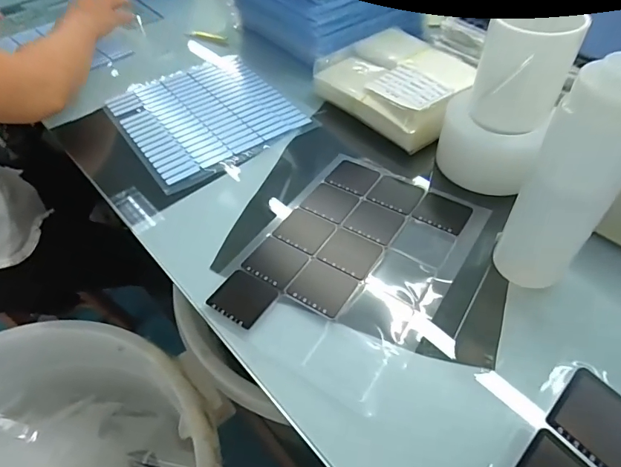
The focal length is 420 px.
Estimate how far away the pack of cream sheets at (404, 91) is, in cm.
59.8
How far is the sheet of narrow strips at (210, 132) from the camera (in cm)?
63.9
